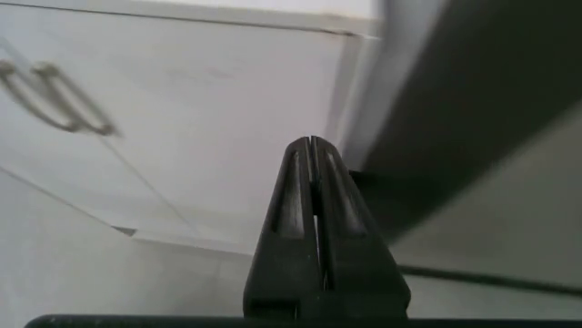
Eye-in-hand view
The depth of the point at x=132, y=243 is 35.0 in.
